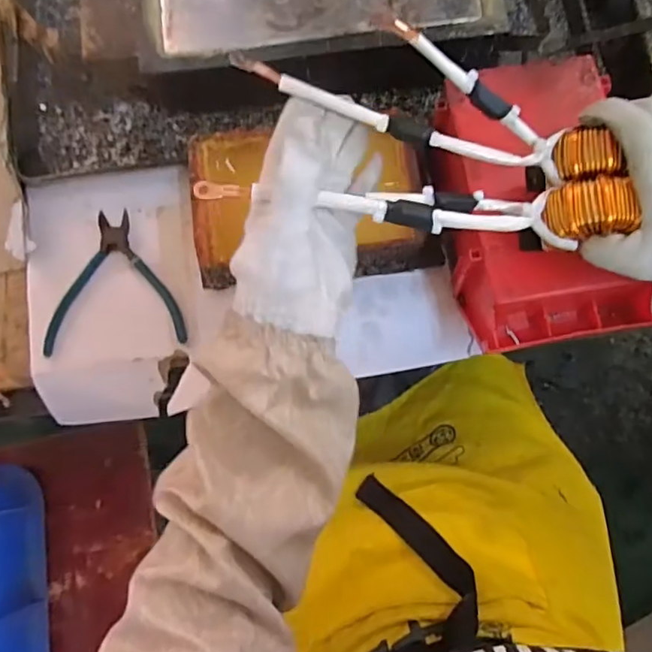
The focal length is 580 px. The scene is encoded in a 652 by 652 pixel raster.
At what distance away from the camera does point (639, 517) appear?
1214 mm

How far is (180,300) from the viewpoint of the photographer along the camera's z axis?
1.864 ft

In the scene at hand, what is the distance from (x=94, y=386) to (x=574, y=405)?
1.05 meters

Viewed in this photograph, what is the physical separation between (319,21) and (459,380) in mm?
404

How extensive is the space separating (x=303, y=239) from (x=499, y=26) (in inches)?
13.69

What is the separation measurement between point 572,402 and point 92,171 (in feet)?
3.60

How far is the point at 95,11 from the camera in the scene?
559 mm

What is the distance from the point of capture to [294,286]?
1.055 feet

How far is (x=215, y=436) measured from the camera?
0.35 m

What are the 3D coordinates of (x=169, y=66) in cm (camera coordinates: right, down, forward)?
(-13.7, -23.3, 52.3)

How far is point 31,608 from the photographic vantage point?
631 millimetres

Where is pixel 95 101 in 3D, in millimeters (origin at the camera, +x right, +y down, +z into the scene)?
(-236, -236, 623)

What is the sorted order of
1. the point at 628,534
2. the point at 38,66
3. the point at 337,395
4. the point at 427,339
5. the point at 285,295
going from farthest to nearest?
the point at 628,534
the point at 38,66
the point at 427,339
the point at 337,395
the point at 285,295

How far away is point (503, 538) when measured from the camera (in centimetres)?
48.2

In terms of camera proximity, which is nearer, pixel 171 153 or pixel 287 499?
pixel 287 499

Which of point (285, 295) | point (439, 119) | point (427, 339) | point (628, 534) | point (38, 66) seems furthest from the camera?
point (628, 534)

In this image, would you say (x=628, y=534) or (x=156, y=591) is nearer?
(x=156, y=591)

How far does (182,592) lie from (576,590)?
1.034 feet

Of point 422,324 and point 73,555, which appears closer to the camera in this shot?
point 422,324

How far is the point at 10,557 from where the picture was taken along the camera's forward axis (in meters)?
0.61

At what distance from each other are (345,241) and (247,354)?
0.338 ft

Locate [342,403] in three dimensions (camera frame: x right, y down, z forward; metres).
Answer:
(0.012, 0.047, 0.362)

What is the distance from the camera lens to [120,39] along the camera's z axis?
54.5cm
